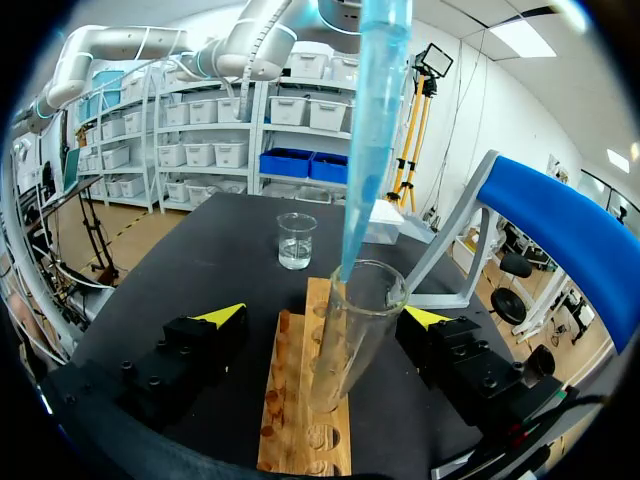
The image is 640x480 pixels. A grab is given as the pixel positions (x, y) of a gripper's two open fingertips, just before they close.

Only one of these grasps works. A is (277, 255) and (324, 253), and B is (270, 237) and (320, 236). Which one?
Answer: B

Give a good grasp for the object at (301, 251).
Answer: [[270, 234], [320, 239]]

